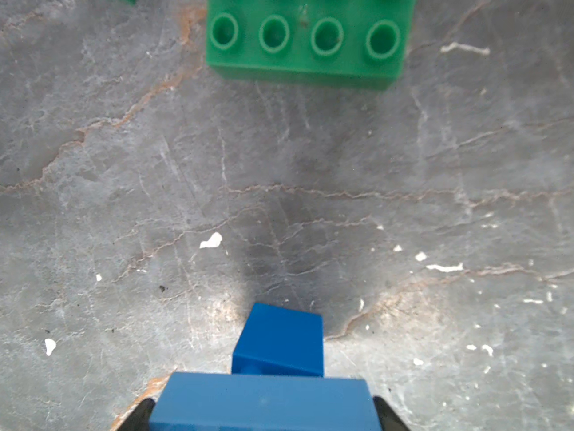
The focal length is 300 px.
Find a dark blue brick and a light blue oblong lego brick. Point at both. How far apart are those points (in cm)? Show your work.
Dark blue brick: pixel (279, 340), depth ≈ 11.6 cm
Light blue oblong lego brick: pixel (263, 405), depth ≈ 8.4 cm
Offset in the image plane ≈ 0.9 cm
Depth offset = 11.6 − 8.4 = 3.2 cm
Total distance = √(offset in the image plane² + depth offset²) = √(0.9² + 3.2²) = 3.3 cm
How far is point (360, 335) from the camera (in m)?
0.133
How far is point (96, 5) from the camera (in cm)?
12.1
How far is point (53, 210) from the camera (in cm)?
14.7
